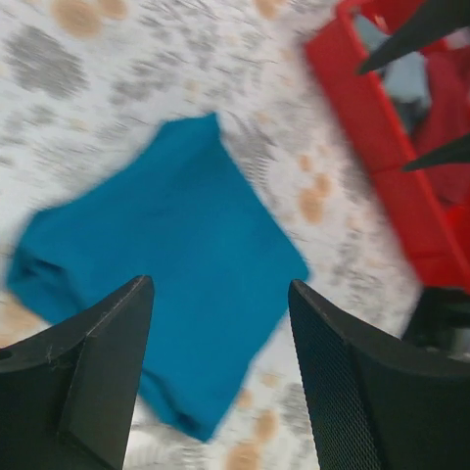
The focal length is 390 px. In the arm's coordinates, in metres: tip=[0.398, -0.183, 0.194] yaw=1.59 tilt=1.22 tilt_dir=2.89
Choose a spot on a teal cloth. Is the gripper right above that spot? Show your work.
Teal cloth: at (179, 217)
Spot straight below the gripper: (82, 309)
Gap right in the picture ≈ 0.076 m
Gap up in the picture ≈ 0.085 m
Picture right, in the arm's axes = (cos(yaw), sin(yaw)) = (cos(1.59), sin(1.59)) = (-0.019, 1.000)
Picture up, in the arm's axes = (-sin(yaw), cos(yaw)) = (-1.000, -0.019)
Move = gap right × picture right + gap up × picture up = 0.076 × (-0.019, 1.000) + 0.085 × (-1.000, -0.019) = (-0.086, 0.074) m
Goal = tip + move = (0.398, -0.183) + (-0.086, 0.074) = (0.312, -0.109) m
Distance to move = √((-0.086)² + 0.074²) = 0.113 m
Lined up (within 0.02 m)? 0.113 ≥ 0.02, so no
